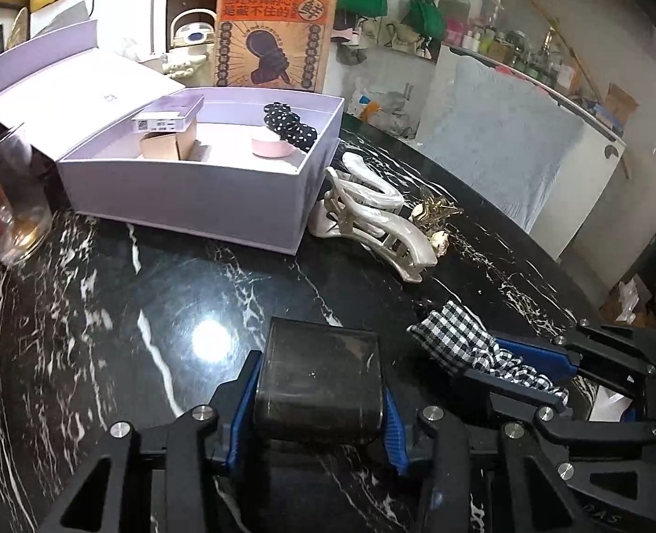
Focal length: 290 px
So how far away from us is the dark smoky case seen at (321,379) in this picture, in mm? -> 88 millimeters.
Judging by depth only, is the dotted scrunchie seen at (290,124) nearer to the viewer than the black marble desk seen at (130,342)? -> No.
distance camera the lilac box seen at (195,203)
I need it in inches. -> 6.6 inches.
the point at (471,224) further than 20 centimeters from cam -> Yes.
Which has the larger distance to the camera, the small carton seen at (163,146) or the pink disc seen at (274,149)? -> The pink disc.
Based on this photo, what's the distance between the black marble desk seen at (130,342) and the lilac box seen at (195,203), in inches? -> 3.8 inches.
